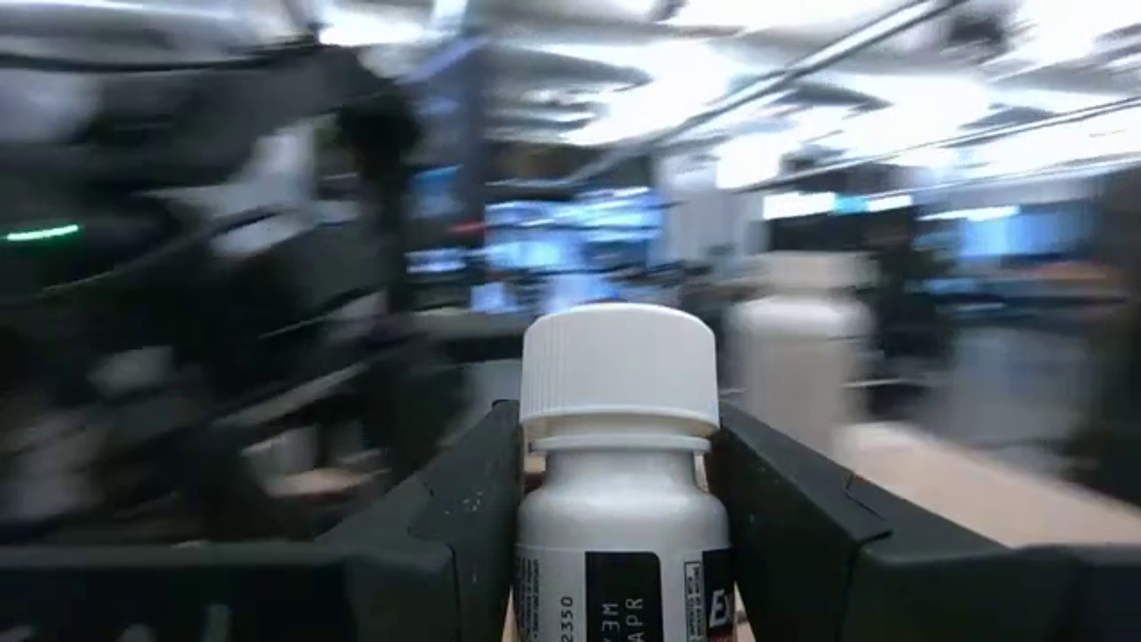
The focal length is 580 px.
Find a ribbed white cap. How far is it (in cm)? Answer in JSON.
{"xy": [619, 357], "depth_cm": 8.5}
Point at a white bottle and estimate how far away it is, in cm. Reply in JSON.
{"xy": [624, 567], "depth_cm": 7.6}
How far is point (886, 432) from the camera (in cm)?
43.8
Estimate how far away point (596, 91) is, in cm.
458.3
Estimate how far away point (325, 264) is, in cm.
29.9
